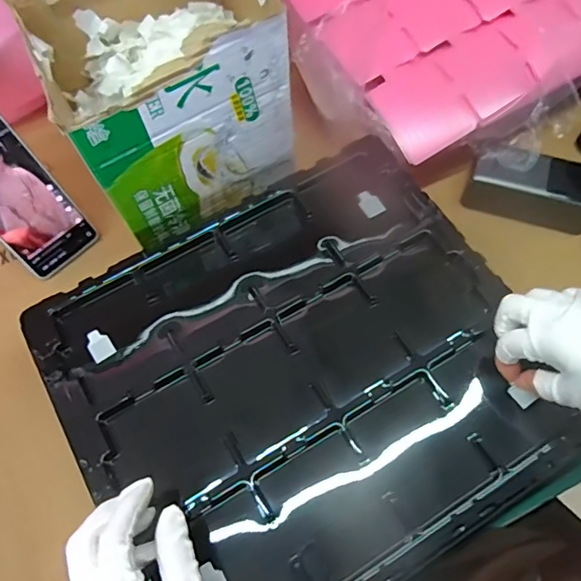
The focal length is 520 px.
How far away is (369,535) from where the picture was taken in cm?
36.7

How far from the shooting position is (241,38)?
0.39 meters

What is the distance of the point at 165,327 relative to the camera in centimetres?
45.0

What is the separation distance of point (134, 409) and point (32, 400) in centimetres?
15.0

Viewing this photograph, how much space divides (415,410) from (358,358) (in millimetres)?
64

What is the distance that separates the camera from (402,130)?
51.6cm

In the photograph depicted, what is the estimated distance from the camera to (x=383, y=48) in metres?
0.55

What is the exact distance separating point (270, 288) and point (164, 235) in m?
0.13

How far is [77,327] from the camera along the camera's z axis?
1.521 feet

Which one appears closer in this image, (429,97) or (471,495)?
(471,495)

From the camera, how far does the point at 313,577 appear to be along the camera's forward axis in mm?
362

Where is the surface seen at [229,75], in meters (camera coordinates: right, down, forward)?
(-0.046, -0.166, 0.410)

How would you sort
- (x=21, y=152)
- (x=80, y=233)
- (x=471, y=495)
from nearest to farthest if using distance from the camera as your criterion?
(x=471, y=495) → (x=21, y=152) → (x=80, y=233)

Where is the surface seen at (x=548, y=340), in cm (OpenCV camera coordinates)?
(17.9, 3.5, 35.1)

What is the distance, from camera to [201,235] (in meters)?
0.48

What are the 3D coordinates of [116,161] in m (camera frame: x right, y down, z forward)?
(-0.136, -0.100, 0.413)

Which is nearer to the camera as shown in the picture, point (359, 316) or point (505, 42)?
point (359, 316)

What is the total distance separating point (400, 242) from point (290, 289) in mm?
109

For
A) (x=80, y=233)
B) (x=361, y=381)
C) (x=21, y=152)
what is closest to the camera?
(x=361, y=381)

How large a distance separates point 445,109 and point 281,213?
203 mm

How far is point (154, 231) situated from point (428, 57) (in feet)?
1.08

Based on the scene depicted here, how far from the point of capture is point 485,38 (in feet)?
1.78

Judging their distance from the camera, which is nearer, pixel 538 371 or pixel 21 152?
pixel 538 371
